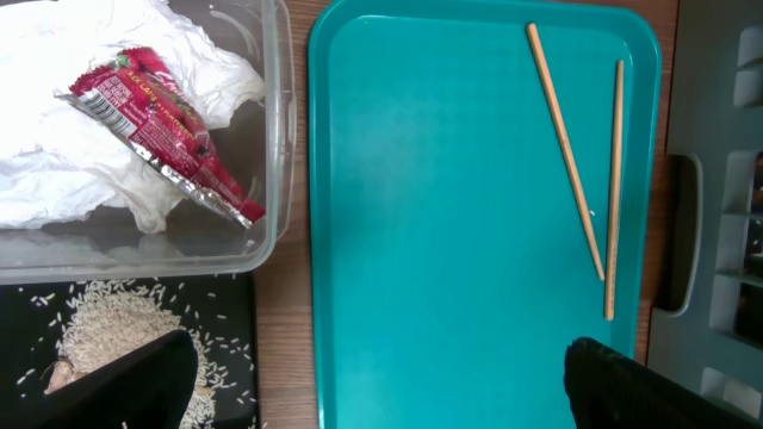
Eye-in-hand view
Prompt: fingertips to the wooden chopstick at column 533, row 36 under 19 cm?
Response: Nope.

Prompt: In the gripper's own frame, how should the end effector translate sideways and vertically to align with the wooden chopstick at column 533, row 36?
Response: Right by 12.6 cm / up by 6.5 cm.

